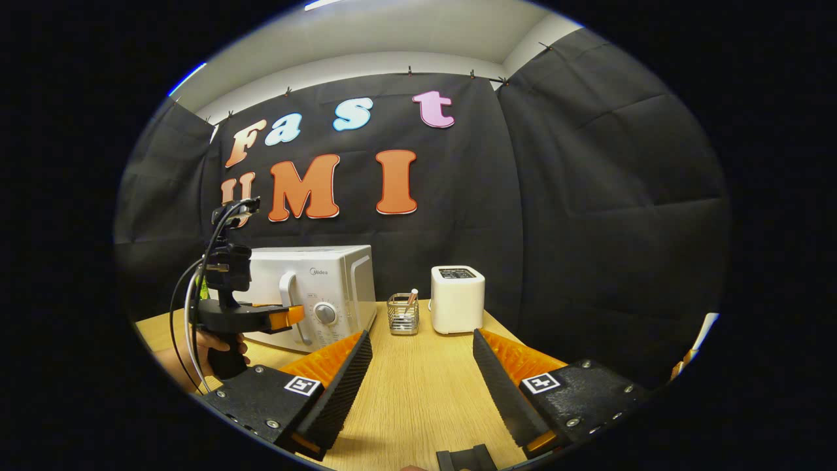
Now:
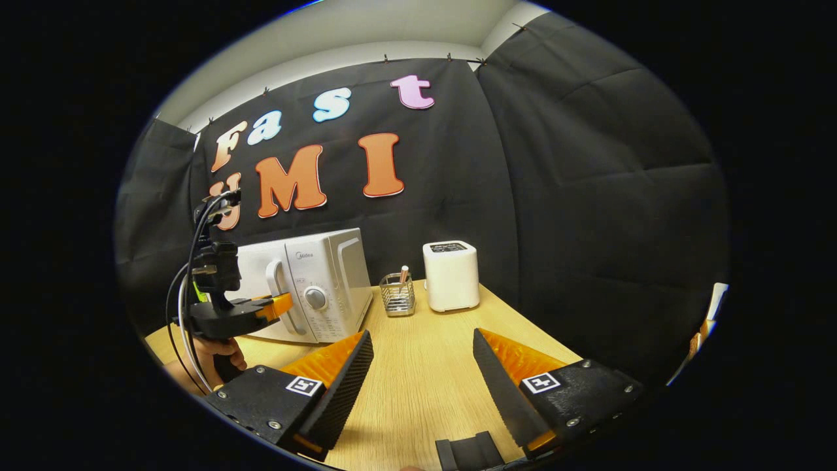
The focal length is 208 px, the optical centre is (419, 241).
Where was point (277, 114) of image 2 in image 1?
[297, 117]
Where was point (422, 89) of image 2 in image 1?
[443, 107]
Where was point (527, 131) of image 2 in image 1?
[542, 159]
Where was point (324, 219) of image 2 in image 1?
[334, 231]
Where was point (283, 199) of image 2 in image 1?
[295, 206]
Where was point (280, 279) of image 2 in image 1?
[293, 291]
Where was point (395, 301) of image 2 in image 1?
[399, 321]
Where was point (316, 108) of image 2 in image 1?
[337, 116]
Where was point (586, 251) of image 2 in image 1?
[588, 281]
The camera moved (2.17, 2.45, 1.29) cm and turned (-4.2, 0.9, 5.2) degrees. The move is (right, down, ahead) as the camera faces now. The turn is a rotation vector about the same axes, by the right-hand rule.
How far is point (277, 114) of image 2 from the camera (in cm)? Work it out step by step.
Same point in image 1: (297, 117)
Lens distortion: too large to triangulate
Depth ≈ 66.9 cm
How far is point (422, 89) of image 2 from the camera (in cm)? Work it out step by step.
Same point in image 1: (443, 107)
Lens distortion: too large to triangulate
Depth ≈ 72.8 cm
